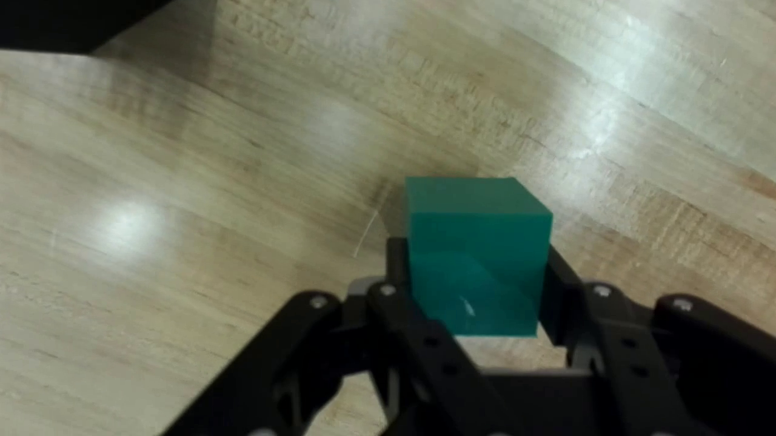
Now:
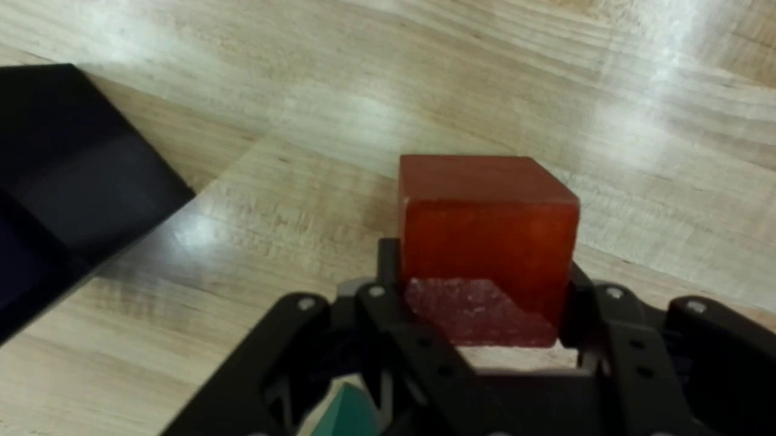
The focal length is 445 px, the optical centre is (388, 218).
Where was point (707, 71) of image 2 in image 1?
out of view
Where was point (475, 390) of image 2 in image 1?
on the gripper
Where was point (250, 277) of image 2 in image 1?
[263, 78]
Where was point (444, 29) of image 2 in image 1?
out of view
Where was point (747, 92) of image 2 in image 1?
out of view
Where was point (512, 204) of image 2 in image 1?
moved
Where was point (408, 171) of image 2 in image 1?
moved
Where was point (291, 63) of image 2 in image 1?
out of view
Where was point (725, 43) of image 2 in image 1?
out of view
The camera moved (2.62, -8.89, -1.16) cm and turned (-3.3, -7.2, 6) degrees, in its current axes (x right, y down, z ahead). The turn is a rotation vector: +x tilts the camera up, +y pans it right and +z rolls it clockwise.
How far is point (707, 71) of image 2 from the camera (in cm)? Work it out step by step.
Same point in image 1: out of view, so can't triangulate
Depth by eye ≈ 15.9 cm
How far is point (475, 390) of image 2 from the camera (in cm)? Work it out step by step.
Same point in image 1: it moves with the camera, so can't triangulate
Depth by eye ≈ 7.9 cm
